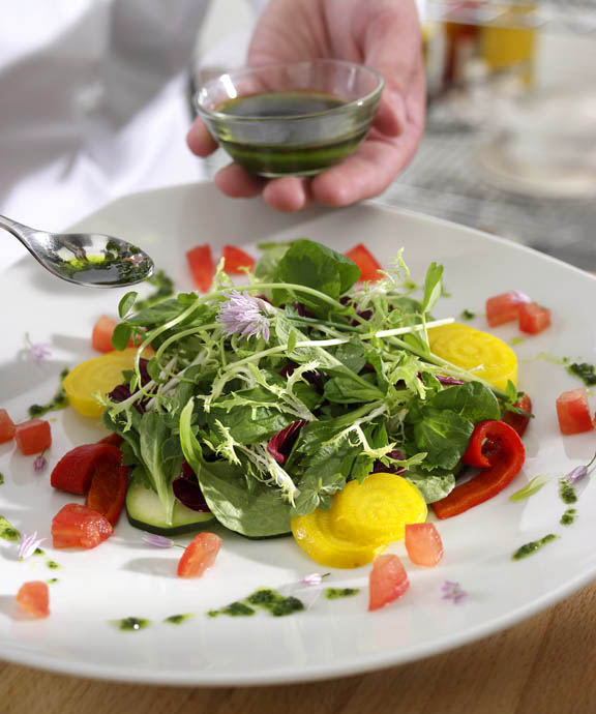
the mixed green salad camera distance = 408 millimeters.
the surface at <158, 586> camera distance = 363 millimeters.
the red tomato cube at <79, 527> camera distance = 378 millimeters.
the yellow beet slice at <330, 542> camera distance = 372 millimeters.
